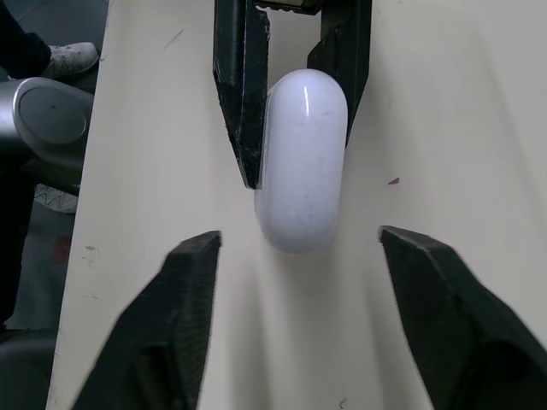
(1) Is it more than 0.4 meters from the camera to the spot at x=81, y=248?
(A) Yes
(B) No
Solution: B
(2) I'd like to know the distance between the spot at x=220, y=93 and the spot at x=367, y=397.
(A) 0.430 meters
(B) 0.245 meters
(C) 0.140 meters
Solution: C
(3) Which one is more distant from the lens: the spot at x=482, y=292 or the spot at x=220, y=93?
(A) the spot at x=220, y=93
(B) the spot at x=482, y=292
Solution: A
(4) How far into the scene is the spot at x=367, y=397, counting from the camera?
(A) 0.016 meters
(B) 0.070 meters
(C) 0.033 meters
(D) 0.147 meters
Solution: D
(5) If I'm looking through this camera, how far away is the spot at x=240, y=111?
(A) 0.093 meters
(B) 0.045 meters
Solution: A
